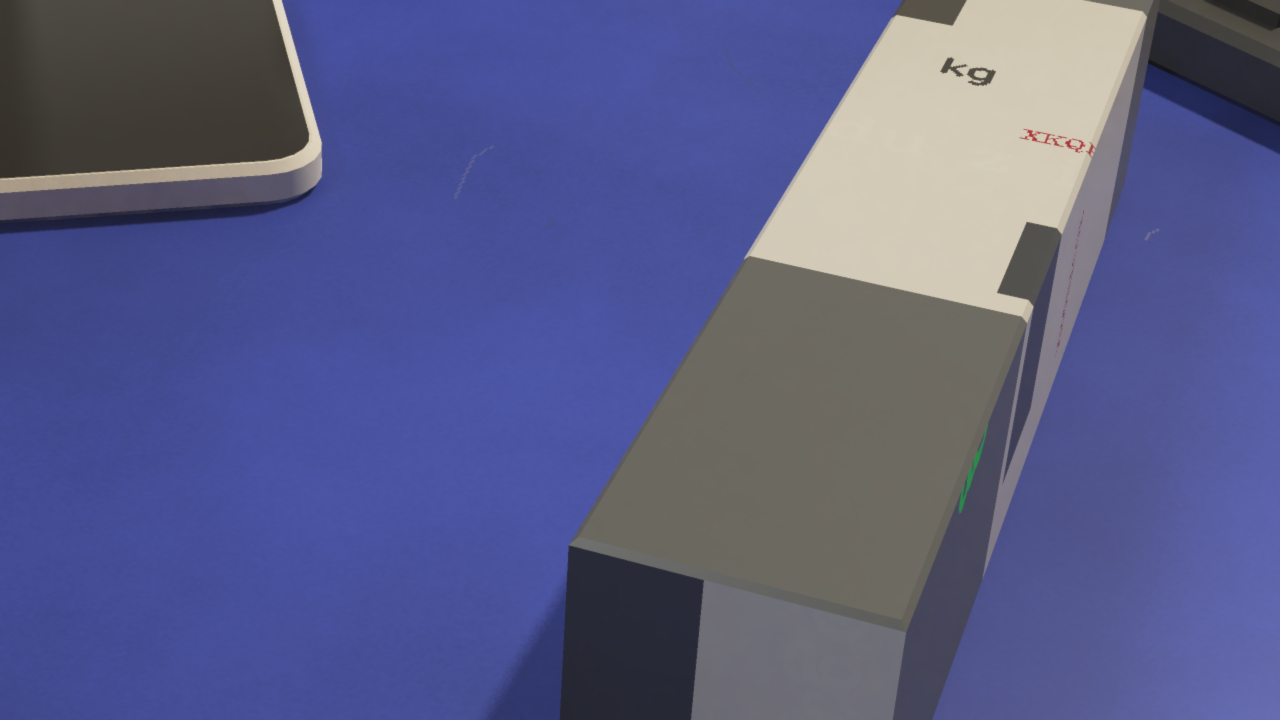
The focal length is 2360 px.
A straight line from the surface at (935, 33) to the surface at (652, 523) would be 13.5cm long.
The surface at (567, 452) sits 34.0cm from the camera.
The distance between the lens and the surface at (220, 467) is 33.3cm.
